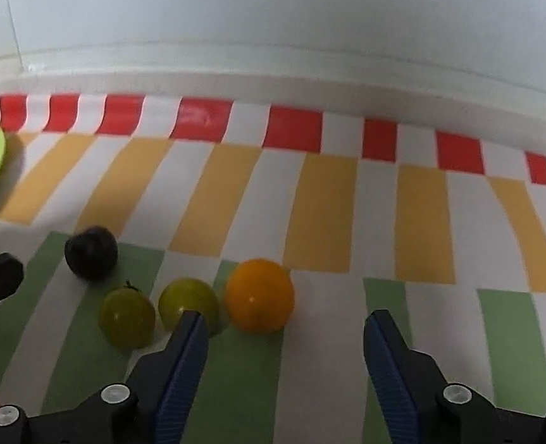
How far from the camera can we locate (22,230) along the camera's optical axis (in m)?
0.223

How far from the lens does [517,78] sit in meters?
0.266

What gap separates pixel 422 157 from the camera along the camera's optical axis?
0.920 ft

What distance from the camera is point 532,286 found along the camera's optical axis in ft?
0.655

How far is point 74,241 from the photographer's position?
188 mm

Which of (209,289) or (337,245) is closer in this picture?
(209,289)

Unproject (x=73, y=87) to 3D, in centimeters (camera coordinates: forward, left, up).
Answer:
(30.8, 18.3, 12.1)

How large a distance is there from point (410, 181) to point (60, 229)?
241mm

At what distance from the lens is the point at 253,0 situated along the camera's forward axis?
0.259m

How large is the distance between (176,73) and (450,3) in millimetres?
223

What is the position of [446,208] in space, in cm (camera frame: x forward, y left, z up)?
(24.6, -11.7, 0.9)

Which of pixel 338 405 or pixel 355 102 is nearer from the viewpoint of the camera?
pixel 338 405

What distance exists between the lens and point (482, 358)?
0.554 feet

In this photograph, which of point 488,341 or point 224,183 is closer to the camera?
point 488,341

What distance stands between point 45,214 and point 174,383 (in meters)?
0.205

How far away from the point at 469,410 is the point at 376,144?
0.243m

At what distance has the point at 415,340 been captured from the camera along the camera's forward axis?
0.179 m

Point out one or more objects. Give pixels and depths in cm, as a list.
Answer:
- striped tabletop [438,222]: 23.7 cm
